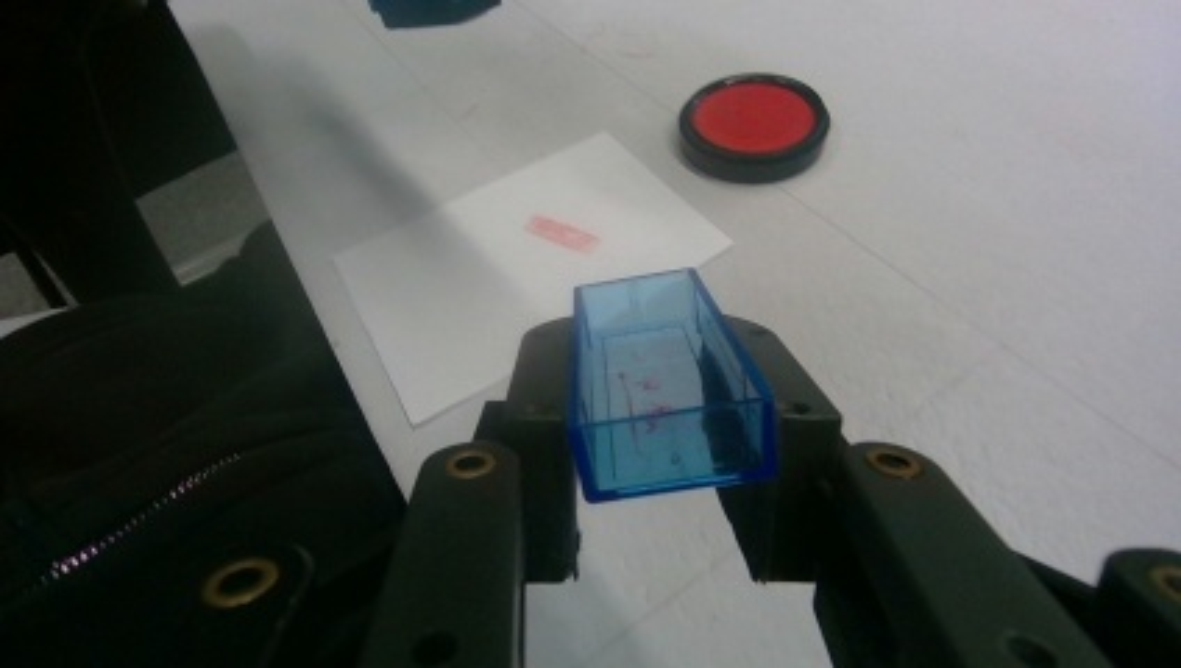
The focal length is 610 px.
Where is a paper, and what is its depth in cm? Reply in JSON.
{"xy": [466, 276], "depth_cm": 25.9}
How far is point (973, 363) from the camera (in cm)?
20.9
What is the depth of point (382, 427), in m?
0.220
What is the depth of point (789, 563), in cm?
7.9
